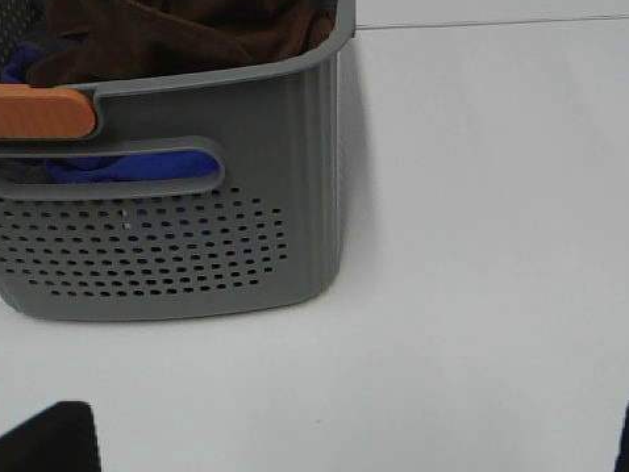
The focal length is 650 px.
how far forward along the gripper's pointing direction is the grey perforated basket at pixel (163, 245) relative to the finger tips
Use cm.
Answer: Approx. 25.4cm
Would lining up on the grey perforated basket mean heading right? (yes/no)
Answer: No
Lateral offset, tool tip to the orange strip in cm?
Answer: Left by 14.7cm
Give the straight-line distance between the dark brown towel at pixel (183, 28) and the tool tip. Use cm.
Answer: Approx. 38.2cm
gripper pushed 40cm where it points... still short of the orange strip? (yes/no)
Answer: No
